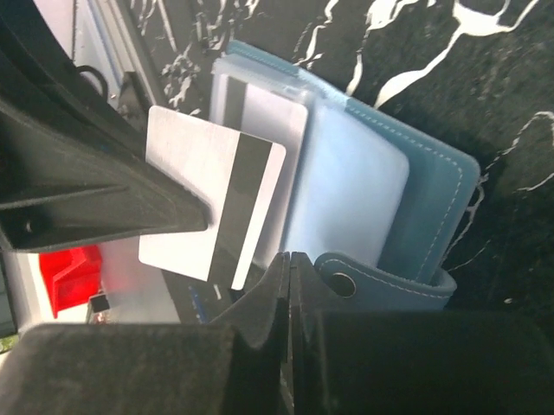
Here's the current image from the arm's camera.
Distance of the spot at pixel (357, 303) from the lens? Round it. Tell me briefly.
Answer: The spot at pixel (357, 303) appears at a camera distance of 13cm.
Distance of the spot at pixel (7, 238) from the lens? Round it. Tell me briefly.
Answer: The spot at pixel (7, 238) appears at a camera distance of 15cm.
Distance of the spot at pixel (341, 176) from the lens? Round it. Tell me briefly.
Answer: The spot at pixel (341, 176) appears at a camera distance of 15cm.
